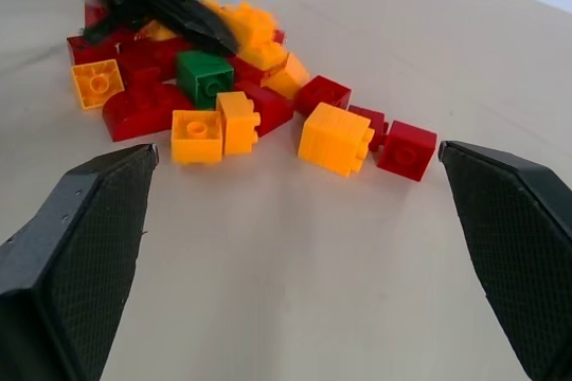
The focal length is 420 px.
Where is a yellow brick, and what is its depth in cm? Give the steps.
Position in the image: (196, 128)
Opposite edges: (197, 110), (197, 162)
Size in the image = 162 - 110 = 52 px
True size ≈ 3.4 cm
Depth = focal length · true size / size in the image = 420 · 3.4 / 52 = 27.5 cm
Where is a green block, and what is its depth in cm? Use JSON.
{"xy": [203, 73], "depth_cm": 29.2}
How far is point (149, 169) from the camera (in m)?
0.10
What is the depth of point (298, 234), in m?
0.23
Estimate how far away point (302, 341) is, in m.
0.18
